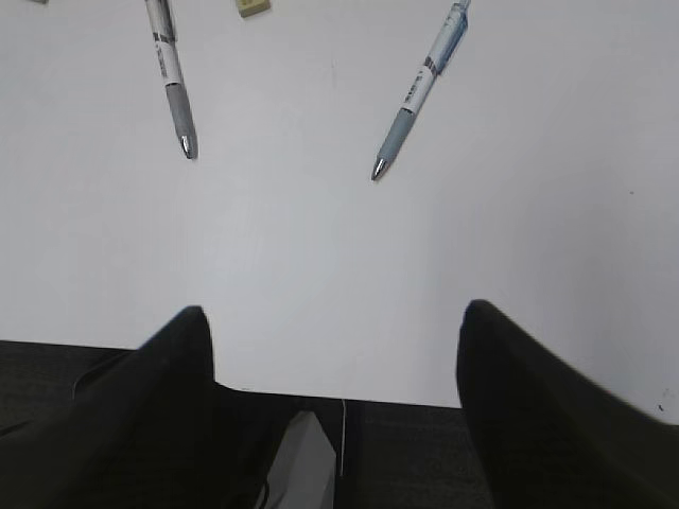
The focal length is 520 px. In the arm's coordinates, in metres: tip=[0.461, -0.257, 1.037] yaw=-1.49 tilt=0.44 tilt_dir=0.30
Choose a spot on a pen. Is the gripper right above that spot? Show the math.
Pen: at (453, 29)
Where the gripper would land: (365, 272)
Error right in the picture ≈ 0.062 m
Error up in the picture ≈ 0.169 m
Picture right, in the arm's axes = (cos(yaw), sin(yaw)) = (cos(-1.49), sin(-1.49)) = (0.081, -0.997)
Picture up, in the arm's axes = (-sin(yaw), cos(yaw)) = (0.997, 0.081)
Move = error right · picture right + error up · picture up = 0.062 · (0.081, -0.997) + 0.169 · (0.997, 0.081) = (0.174, -0.048) m
New position = tip + move = (0.461, -0.257) + (0.174, -0.048) = (0.635, -0.305) m
Distance to move = √(0.174² + (-0.048)²) = 0.180 m
Lined up (within 0.02 m)? 0.180 ≥ 0.02, so no
